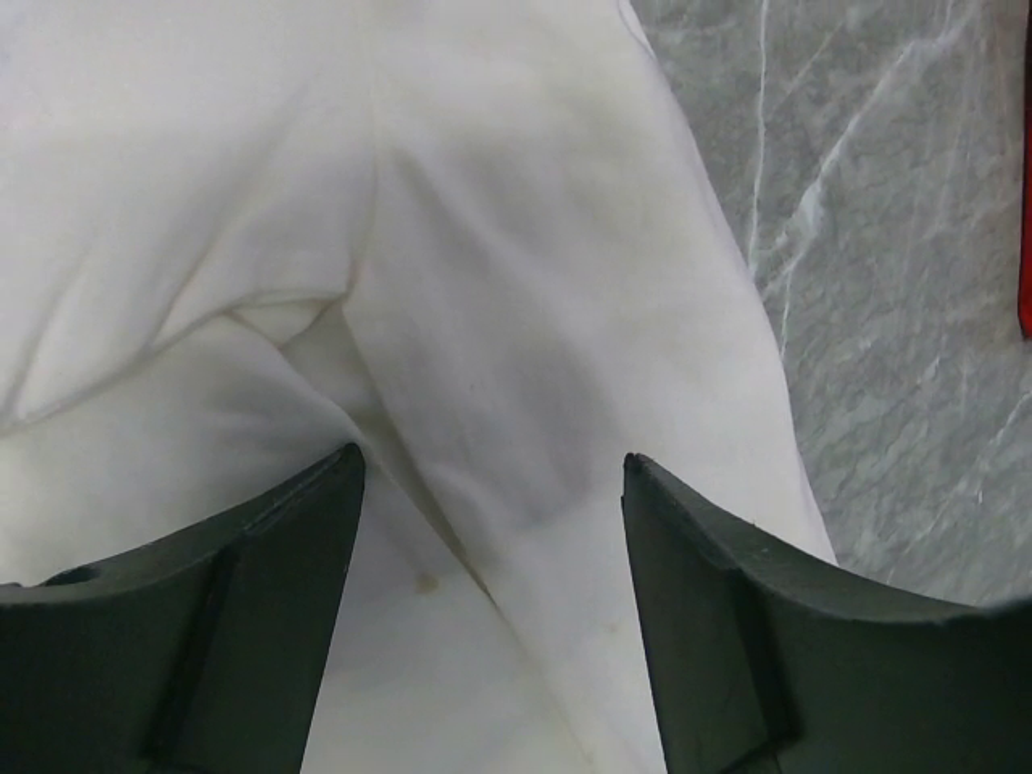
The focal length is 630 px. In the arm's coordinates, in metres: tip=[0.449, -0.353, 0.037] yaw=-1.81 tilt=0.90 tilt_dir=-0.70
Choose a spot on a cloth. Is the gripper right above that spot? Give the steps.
Cloth: at (416, 229)
Going straight down, the gripper lands at: (454, 450)
Offset right in the image ≈ -0.012 m
Offset up in the image ≈ 0.056 m
Image right, in the arm's axes = (cos(yaw), sin(yaw)) = (cos(-1.81), sin(-1.81)) = (-0.237, -0.972)
Image up, in the arm's axes = (-sin(yaw), cos(yaw)) = (0.972, -0.237)
Move = offset right × image right + offset up × image up = -0.012 × (-0.237, -0.972) + 0.056 × (0.972, -0.237) = (0.057, -0.002) m
Target = tip + move = (0.449, -0.353) + (0.057, -0.002) = (0.506, -0.355) m
Length of the move = √(0.057² + (-0.002)²) = 0.057 m
Lined up (within 0.02 m)? 0.057 ≥ 0.02, so no
